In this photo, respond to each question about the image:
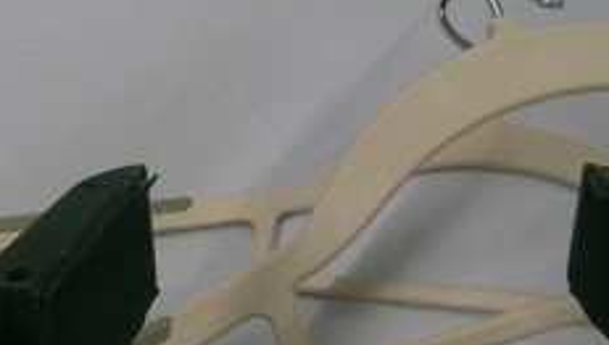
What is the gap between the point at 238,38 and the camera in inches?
9.28

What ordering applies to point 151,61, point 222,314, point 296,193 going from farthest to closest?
1. point 151,61
2. point 296,193
3. point 222,314

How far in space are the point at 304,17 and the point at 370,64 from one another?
3.8 cm

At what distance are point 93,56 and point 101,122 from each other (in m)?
0.035

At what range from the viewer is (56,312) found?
0.221 feet

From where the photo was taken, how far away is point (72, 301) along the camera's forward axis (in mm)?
71

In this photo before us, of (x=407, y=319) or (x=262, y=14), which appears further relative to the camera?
(x=262, y=14)

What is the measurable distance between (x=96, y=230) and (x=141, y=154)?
13.2 centimetres

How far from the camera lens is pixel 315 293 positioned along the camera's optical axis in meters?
0.175

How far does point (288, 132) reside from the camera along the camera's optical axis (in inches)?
8.24

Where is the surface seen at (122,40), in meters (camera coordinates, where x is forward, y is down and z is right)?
(0.237, -0.055, -0.076)

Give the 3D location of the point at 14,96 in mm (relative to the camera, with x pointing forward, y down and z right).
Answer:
(222, -30, -113)

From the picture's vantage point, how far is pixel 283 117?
213 mm

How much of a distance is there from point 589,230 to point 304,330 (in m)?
0.097

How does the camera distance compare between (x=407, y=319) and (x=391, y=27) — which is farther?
(x=391, y=27)

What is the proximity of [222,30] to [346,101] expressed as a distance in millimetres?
64

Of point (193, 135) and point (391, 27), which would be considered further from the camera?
point (391, 27)

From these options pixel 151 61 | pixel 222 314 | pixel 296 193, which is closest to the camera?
pixel 222 314

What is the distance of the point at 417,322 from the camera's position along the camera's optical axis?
17.0 centimetres

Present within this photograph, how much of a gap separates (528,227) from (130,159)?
0.138 m

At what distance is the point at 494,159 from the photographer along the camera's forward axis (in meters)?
0.198

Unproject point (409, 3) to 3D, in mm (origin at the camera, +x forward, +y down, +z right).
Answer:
(245, -73, 45)

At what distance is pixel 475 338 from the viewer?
0.167 meters
